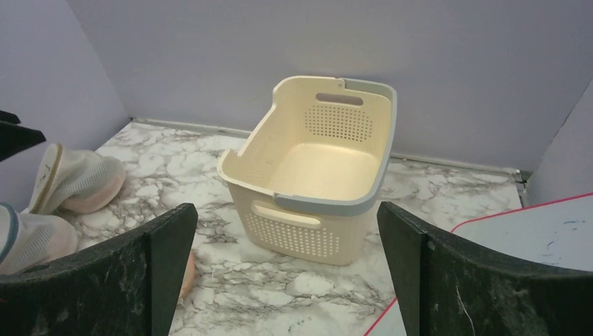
- depth of the spot at (250,159): 0.61 metres.
- Euclidean distance the spot at (250,159) to the spot at (470,151): 0.53 metres.
- the spot at (131,187) z distance from camera: 0.75 metres.
- the spot at (577,293) camera depth: 0.05 metres.
- the spot at (392,231) depth from viewpoint: 0.13 metres.
- range to the spot at (470,151): 0.73 metres.
- camera depth of the spot at (210,320): 0.51 metres.
